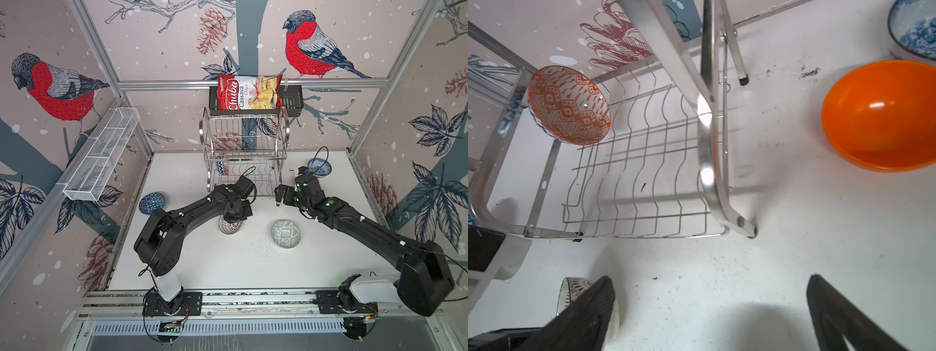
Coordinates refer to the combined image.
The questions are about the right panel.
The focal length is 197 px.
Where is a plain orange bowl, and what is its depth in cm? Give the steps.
Position in the image: (896, 115)
Edge pixels: (897, 59), (897, 172)
Size in pixels = 172 - 59 = 113 px
Physical size ≈ 11.2 cm
Distance = focal length * physical size / size in pixels = 197 * 11.2 / 113 = 19.5 cm
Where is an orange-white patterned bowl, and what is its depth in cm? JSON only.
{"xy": [569, 105], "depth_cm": 34.1}
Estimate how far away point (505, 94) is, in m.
0.59
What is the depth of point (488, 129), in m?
0.57
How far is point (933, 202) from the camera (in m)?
0.20
